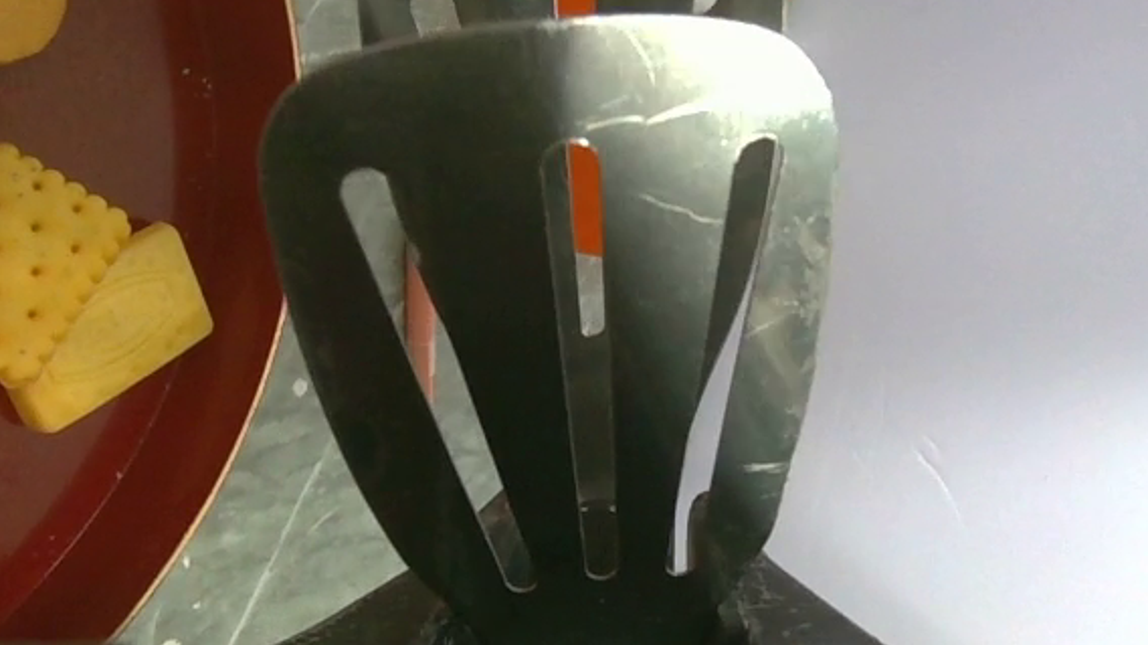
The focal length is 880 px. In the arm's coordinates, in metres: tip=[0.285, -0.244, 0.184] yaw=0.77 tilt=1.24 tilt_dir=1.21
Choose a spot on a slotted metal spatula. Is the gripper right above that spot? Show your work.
Slotted metal spatula: at (694, 100)
Going straight down, the gripper lands at: (29, 368)
Gap right in the image: about -0.045 m (measured in the arm's xy plane; from this camera angle, the point appears right of the landing spot)
Gap up in the image: about 0.073 m
Image right, in the arm's axes = (cos(yaw), sin(yaw)) = (cos(0.77), sin(0.77)) = (0.718, 0.696)
Image up, in the arm's axes = (-sin(yaw), cos(yaw)) = (-0.696, 0.718)
Move = gap right * image right + gap up * image up = -0.045 * (0.718, 0.696) + 0.073 * (-0.696, 0.718) = (-0.083, 0.021) m
New position = tip + move = (0.285, -0.244) + (-0.083, 0.021) = (0.202, -0.223) m
Length of the move = sqrt((-0.083)^2 + 0.021^2) = 0.086 m
Lined up (within 0.02 m)? 0.086 >= 0.02, so no
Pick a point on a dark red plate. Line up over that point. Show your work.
Dark red plate: at (27, 557)
Going straight down, the gripper lands at: (29, 368)
Gap right in the image: about -0.003 m
Gap up in the image: about -0.057 m
Image right, in the arm's axes = (cos(yaw), sin(yaw)) = (cos(0.77), sin(0.77)) = (0.718, 0.696)
Image up, in the arm's axes = (-sin(yaw), cos(yaw)) = (-0.696, 0.718)
Move = gap right * image right + gap up * image up = -0.003 * (0.718, 0.696) + (-0.057) * (-0.696, 0.718) = (0.038, -0.043) m
New position = tip + move = (0.285, -0.244) + (0.038, -0.043) = (0.323, -0.287) m
Length of the move = sqrt(0.038^2 + (-0.043)^2) = 0.057 m
Lined up before moving (within 0.02 m)? 0.057 >= 0.02, so no
